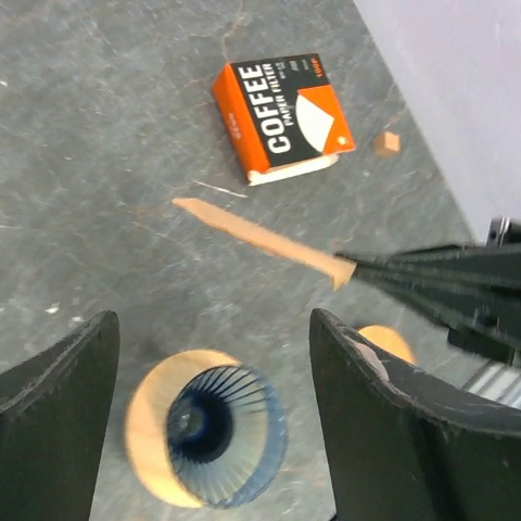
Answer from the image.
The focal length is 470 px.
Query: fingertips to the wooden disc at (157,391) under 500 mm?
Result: Yep
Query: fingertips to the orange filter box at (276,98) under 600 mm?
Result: Yep
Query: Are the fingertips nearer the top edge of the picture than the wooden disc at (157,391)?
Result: Yep
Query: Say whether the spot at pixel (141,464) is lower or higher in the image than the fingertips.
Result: Lower
